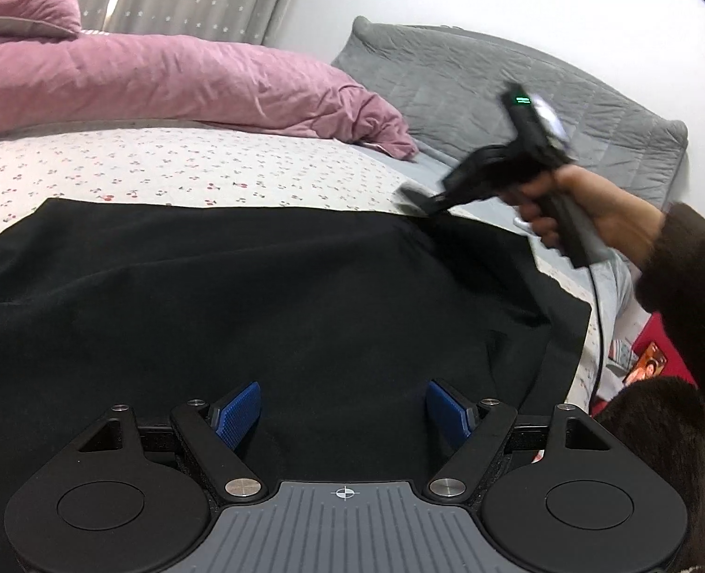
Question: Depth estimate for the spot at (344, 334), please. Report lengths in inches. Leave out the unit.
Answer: 7.4

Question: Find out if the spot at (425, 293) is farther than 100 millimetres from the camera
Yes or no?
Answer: Yes

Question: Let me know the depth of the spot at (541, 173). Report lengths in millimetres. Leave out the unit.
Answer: 273

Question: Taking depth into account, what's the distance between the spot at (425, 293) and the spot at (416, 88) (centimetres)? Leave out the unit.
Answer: 138.9

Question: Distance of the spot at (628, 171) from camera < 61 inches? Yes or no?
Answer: Yes

